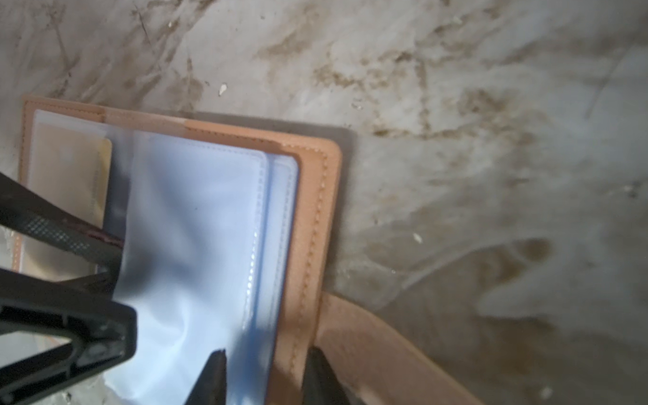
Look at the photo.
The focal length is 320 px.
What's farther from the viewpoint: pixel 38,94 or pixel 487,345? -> Farther: pixel 38,94
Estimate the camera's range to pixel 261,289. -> Its depth is about 95 mm.
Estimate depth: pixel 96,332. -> The camera is 76 mm from pixel 96,332.
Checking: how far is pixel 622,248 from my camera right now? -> 79 mm.
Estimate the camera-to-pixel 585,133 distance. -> It's about 79 mm away.
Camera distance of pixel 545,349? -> I'd estimate 83 mm.
